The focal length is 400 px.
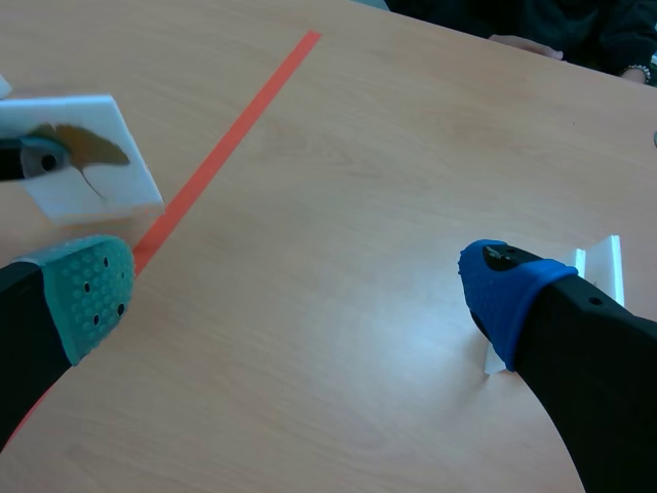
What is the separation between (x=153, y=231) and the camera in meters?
0.377

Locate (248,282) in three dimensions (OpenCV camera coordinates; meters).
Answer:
(-0.076, 0.034, 0.358)

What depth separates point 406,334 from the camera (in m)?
0.344

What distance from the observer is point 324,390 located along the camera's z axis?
317 mm

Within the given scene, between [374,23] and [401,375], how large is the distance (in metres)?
0.483

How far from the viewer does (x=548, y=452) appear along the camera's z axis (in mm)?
307

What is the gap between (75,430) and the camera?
0.955 feet

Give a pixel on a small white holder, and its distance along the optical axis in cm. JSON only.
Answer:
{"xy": [601, 262], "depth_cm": 28.9}

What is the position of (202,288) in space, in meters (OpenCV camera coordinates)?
(-0.116, 0.038, 0.353)

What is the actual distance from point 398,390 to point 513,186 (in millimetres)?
254

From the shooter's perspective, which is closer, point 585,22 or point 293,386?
point 293,386

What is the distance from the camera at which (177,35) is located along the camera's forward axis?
0.526 metres

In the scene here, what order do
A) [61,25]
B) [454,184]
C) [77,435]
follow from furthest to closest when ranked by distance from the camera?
[61,25], [454,184], [77,435]

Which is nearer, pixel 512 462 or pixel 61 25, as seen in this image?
pixel 512 462

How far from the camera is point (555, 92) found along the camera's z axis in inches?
20.07

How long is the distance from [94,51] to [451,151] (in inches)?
18.07

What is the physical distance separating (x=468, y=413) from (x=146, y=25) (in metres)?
0.601

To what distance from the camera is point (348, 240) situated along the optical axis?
1.265 feet
